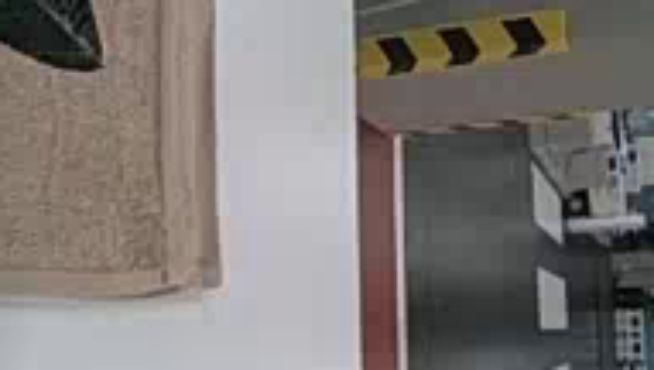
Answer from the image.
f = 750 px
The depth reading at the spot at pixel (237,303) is 37 cm.
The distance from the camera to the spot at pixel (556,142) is 719 cm.
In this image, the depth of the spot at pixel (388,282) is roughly 303 cm.
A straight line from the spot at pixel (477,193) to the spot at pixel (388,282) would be 179 cm long.
